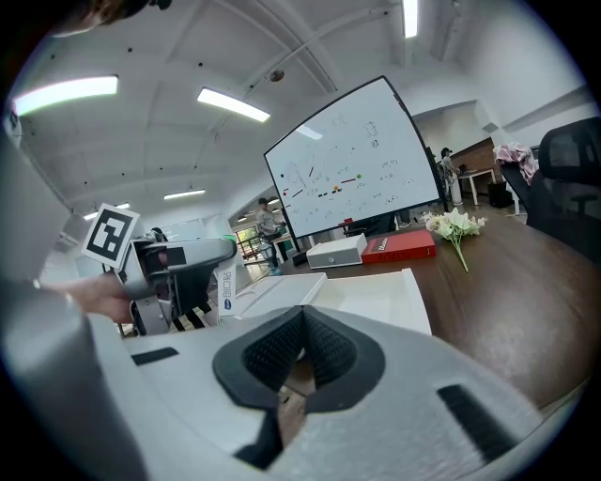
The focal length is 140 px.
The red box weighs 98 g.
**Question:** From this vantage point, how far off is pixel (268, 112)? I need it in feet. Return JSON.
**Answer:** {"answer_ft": 6.3}

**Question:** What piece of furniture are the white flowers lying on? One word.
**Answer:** Table

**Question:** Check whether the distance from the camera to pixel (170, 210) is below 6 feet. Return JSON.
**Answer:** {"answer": false}

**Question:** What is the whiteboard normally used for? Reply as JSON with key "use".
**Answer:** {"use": "writing and drawing with erasable markers"}

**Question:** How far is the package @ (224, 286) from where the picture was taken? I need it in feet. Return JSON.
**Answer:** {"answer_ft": 0.5}

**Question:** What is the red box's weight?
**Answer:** 98 g

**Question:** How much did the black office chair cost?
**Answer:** The photo doesn't show the chair's price, so I can't tell.

